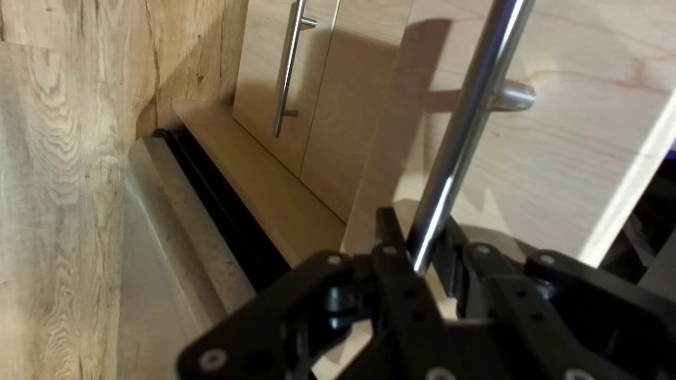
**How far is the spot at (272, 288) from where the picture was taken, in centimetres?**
about 10.6 centimetres

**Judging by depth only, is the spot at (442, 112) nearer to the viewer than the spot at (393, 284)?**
no

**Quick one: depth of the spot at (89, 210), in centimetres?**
about 79.1 centimetres

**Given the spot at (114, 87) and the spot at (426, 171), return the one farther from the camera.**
the spot at (114, 87)

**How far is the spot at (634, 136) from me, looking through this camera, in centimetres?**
about 11.9 centimetres

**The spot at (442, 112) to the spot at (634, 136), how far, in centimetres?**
about 7.0 centimetres

